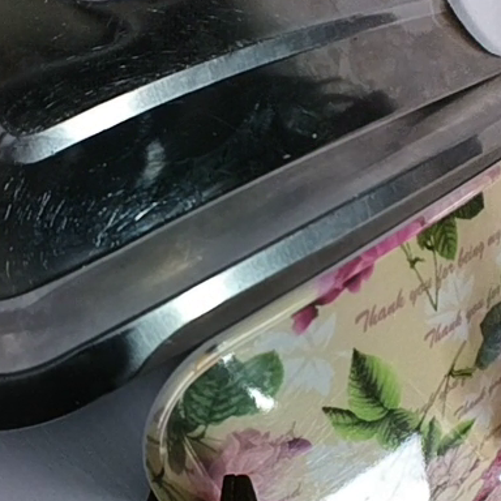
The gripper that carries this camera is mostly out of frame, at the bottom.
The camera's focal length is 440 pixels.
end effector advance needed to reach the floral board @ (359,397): 2.2 centimeters.
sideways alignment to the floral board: 4.1 centimeters to the right.
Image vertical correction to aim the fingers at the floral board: Up.
